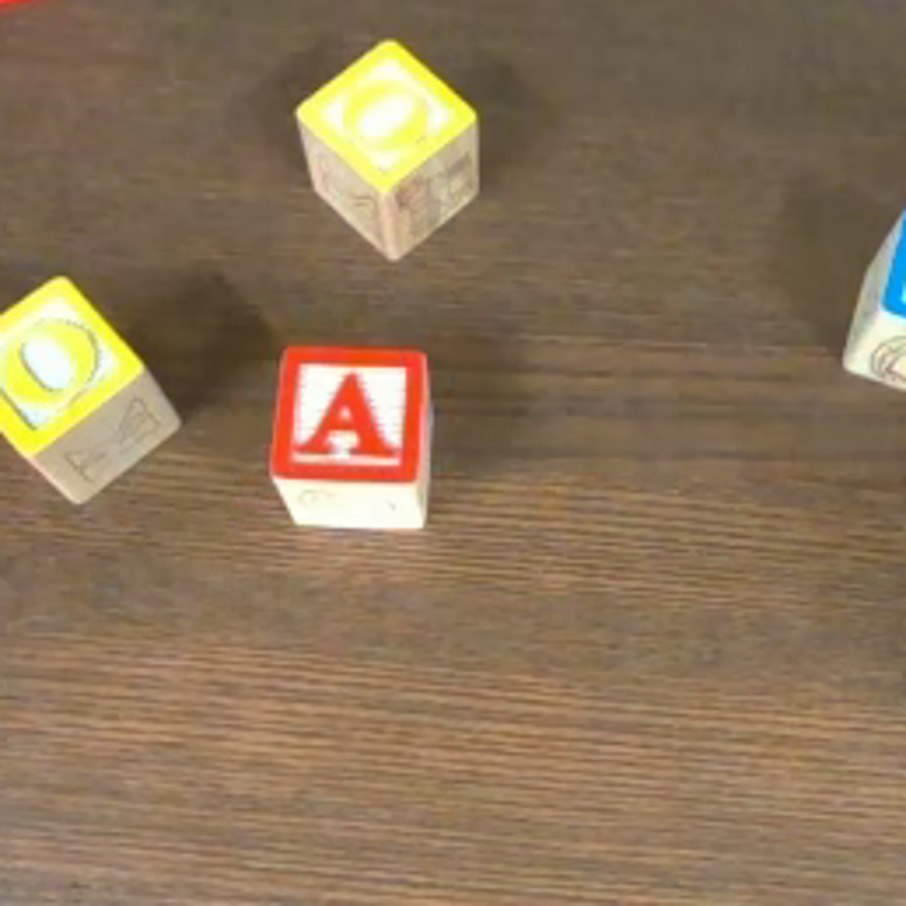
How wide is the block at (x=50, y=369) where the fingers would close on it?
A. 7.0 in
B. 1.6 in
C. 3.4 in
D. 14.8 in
B

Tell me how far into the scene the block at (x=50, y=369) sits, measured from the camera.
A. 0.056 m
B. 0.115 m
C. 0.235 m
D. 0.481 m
C

